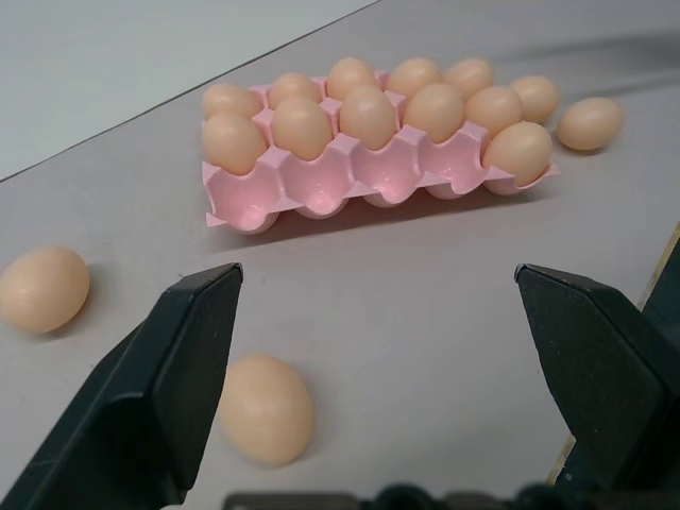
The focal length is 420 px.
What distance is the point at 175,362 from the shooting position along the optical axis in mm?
65

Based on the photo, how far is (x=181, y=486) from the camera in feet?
0.225

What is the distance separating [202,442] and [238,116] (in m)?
0.236

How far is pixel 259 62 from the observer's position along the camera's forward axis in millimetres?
399

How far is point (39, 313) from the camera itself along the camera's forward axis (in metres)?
0.201

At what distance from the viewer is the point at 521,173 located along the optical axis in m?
0.262

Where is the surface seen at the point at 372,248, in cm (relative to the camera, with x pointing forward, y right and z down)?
(25.9, 2.0, -0.5)

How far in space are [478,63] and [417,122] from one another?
0.293 feet

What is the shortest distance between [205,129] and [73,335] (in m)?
0.142

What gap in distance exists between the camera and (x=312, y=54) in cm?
41.0

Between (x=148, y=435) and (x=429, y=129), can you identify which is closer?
(x=148, y=435)

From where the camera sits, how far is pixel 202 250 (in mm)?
255

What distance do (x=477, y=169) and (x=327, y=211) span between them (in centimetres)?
10.6

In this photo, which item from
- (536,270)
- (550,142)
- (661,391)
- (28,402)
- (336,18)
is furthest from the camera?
(336,18)

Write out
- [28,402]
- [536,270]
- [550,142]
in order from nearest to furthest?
[536,270], [28,402], [550,142]

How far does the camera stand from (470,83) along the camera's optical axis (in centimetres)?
31.4

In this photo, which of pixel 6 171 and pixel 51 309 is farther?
pixel 6 171

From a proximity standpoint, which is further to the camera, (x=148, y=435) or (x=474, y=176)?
(x=474, y=176)

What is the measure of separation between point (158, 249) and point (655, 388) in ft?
0.824

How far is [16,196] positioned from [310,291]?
0.220 m

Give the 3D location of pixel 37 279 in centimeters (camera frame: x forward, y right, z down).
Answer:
(20.2, -14.8, 1.1)

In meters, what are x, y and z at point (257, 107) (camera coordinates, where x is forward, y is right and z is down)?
(0.295, -0.059, -0.106)

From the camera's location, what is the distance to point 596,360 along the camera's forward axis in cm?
7.4
